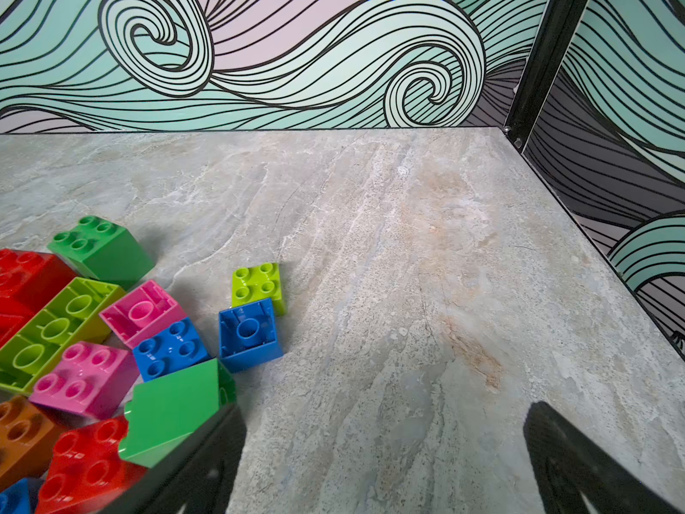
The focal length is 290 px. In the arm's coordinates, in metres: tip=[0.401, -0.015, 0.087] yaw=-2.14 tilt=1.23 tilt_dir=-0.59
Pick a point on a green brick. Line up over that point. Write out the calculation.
Green brick: at (172, 410)
Where the gripper would land: (367, 470)
Offset right in the picture ≈ -0.097 m
Offset up in the picture ≈ 0.015 m
Picture right, in the arm's axes = (cos(yaw), sin(yaw)) = (cos(-2.14), sin(-2.14)) = (-0.539, -0.842)
Picture up, in the arm's axes = (-sin(yaw), cos(yaw)) = (0.842, -0.539)
Move = offset right * picture right + offset up * picture up = -0.097 * (-0.539, -0.842) + 0.015 * (0.842, -0.539) = (0.065, 0.074) m
Target = tip + move = (0.401, -0.015) + (0.065, 0.074) = (0.466, 0.059) m
Length of the move = sqrt(0.065^2 + 0.074^2) = 0.098 m
Already lined up (within 0.02 m)? 0.098 >= 0.02, so no
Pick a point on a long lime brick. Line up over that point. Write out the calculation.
Long lime brick: at (48, 330)
Where the gripper would land: (367, 470)
Offset right in the picture ≈ -0.197 m
Offset up in the picture ≈ 0.058 m
Picture right, in the arm's axes = (cos(yaw), sin(yaw)) = (cos(-2.14), sin(-2.14)) = (-0.539, -0.842)
Picture up, in the arm's axes = (-sin(yaw), cos(yaw)) = (0.842, -0.539)
Move = offset right * picture right + offset up * picture up = -0.197 * (-0.539, -0.842) + 0.058 * (0.842, -0.539) = (0.155, 0.135) m
Target = tip + move = (0.401, -0.015) + (0.155, 0.135) = (0.556, 0.120) m
Length of the move = sqrt(0.155^2 + 0.135^2) = 0.206 m
Already lined up (within 0.02 m)? 0.206 >= 0.02, so no
